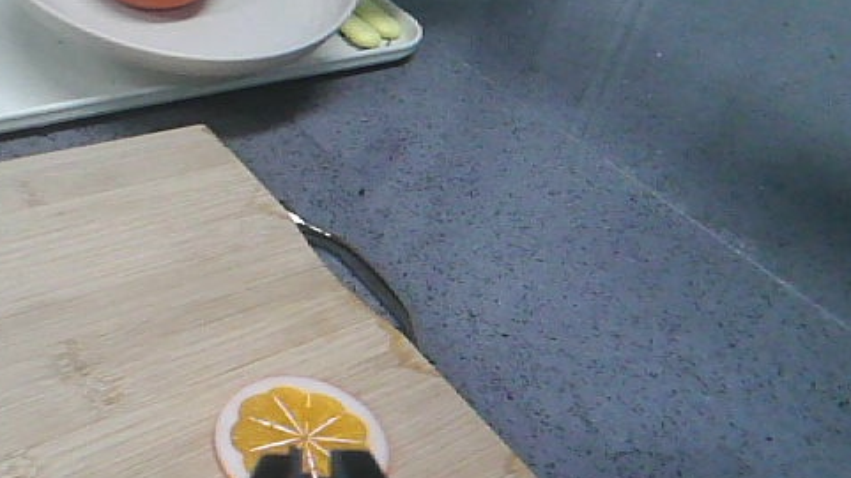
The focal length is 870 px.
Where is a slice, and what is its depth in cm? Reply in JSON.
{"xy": [283, 413], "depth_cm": 29.6}
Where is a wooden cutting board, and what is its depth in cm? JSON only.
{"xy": [0, 354], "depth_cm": 30.2}
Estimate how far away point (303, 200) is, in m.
0.420
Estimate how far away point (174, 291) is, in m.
0.337
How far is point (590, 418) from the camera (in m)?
0.344
